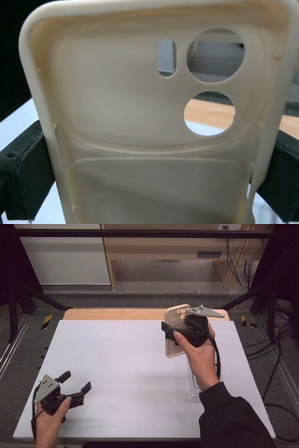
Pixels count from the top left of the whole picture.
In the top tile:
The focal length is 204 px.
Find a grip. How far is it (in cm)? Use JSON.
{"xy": [155, 122], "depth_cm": 7.4}
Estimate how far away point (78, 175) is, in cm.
8.4
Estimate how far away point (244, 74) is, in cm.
6.5
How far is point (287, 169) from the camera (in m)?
0.07
